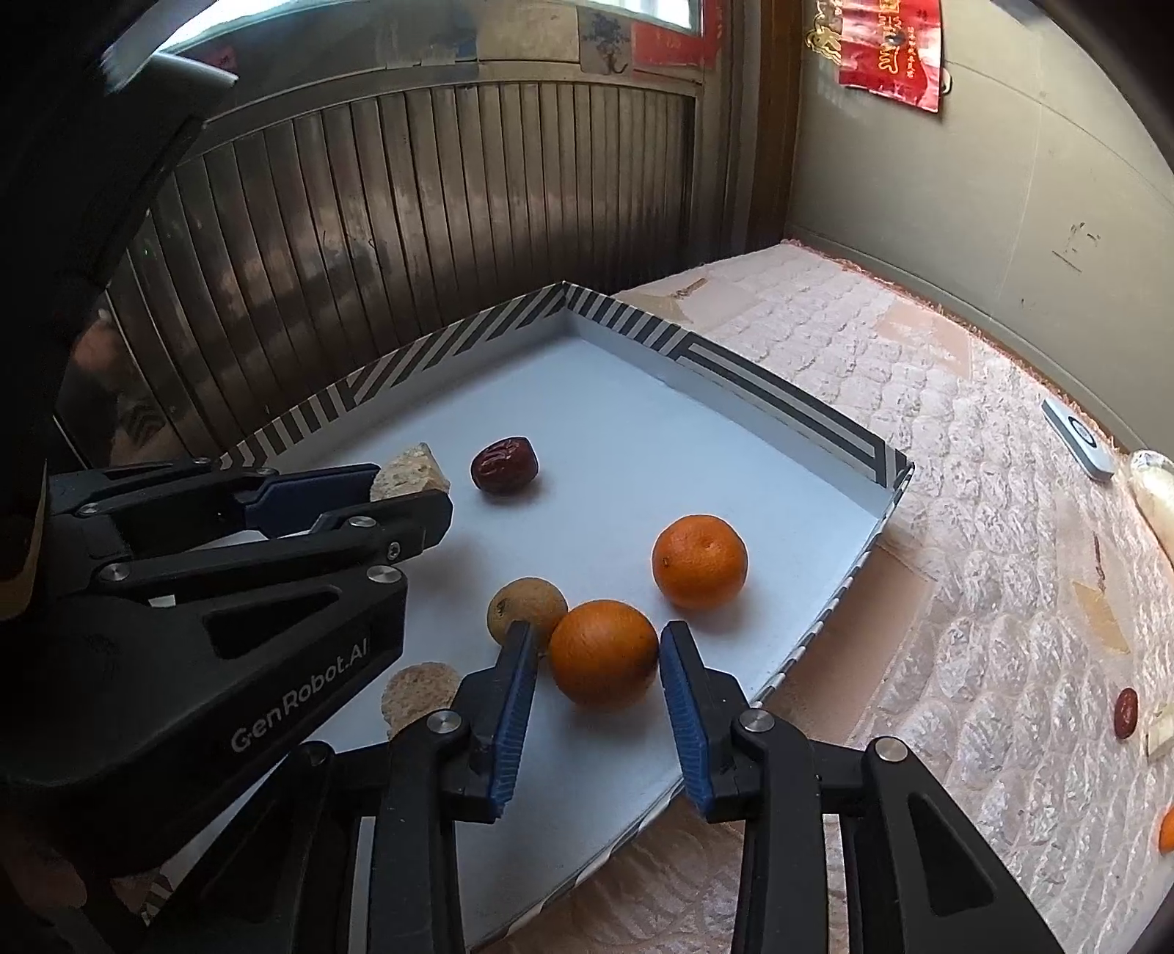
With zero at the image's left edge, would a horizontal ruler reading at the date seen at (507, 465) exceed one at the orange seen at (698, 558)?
no
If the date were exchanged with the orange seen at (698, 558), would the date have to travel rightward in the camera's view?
yes
